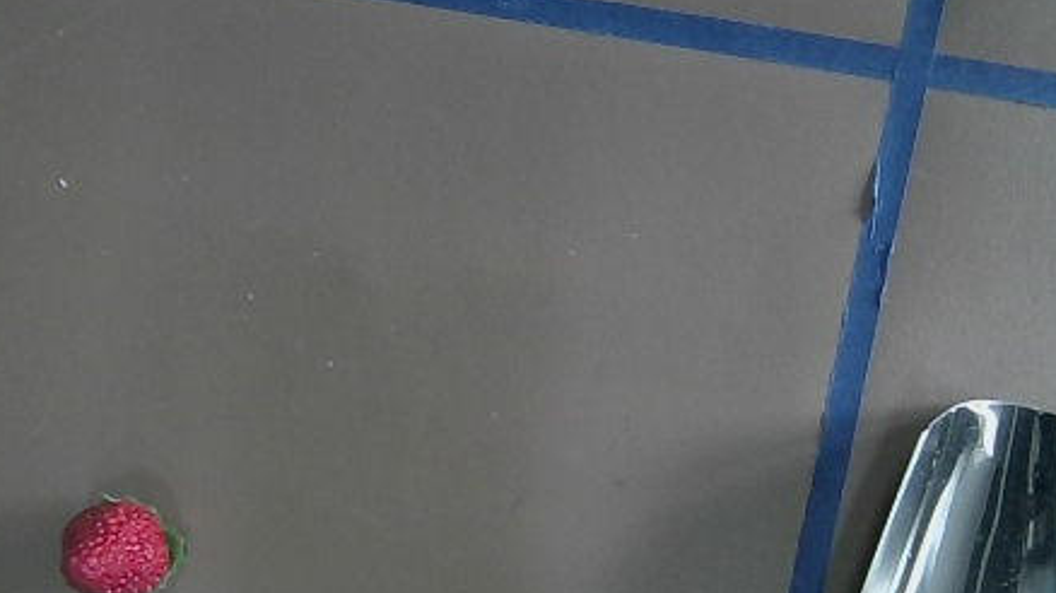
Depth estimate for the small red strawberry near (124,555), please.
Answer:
Approximately 335mm
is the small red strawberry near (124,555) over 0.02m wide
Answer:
Yes
